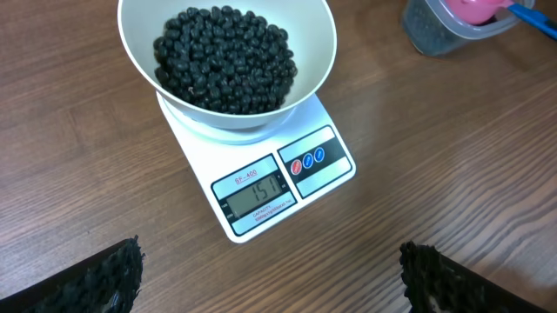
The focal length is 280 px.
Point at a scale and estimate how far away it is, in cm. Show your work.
Location: (267, 166)
Opposite edges: (194, 172), (321, 104)
Apparent size = √((321 - 194)² + (172 - 104)²) = 144 px
Real size ≈ 15.0 cm
Depth = focal length × real size / apparent size = 280 × 15.0 / 144 = 29.2 cm
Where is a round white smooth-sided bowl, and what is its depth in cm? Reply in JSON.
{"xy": [302, 16], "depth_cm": 26.9}
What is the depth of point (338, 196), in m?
0.306
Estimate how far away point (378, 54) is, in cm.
37.7
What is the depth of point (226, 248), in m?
0.266
